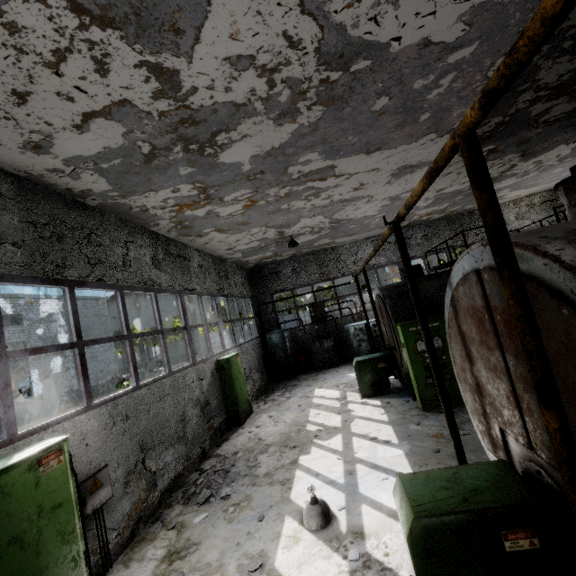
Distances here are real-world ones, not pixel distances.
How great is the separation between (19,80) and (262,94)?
305 cm

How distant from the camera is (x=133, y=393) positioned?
6375 millimetres

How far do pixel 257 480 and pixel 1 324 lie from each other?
18.7 ft

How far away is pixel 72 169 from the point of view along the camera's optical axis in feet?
17.0

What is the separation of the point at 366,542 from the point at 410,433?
133 inches

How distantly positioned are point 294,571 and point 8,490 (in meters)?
3.79

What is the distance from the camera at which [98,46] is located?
3264 mm

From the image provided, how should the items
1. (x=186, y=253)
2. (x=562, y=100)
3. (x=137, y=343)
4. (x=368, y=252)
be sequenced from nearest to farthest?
(x=562, y=100), (x=186, y=253), (x=368, y=252), (x=137, y=343)

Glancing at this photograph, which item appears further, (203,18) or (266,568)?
(266,568)

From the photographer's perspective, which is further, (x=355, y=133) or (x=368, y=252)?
(x=368, y=252)

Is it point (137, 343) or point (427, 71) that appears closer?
point (427, 71)

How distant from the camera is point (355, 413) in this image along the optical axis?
9.05m

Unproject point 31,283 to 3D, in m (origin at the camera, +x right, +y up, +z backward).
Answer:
(-4.29, 0.07, -4.83)

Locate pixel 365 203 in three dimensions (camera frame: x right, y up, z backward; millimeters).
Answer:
(2963, 3203, -10961)

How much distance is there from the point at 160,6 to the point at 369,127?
433 centimetres

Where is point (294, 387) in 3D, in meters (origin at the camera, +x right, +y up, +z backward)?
(0.33, -4.85, -14.03)

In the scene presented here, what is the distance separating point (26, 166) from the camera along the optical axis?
16.0ft

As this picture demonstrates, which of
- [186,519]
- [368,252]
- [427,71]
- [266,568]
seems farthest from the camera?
[368,252]

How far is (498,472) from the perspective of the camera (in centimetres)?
309

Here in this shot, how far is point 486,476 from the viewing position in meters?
3.06

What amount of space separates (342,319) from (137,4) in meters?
16.0

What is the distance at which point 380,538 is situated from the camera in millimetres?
4203

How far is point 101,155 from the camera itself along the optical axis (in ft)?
16.4
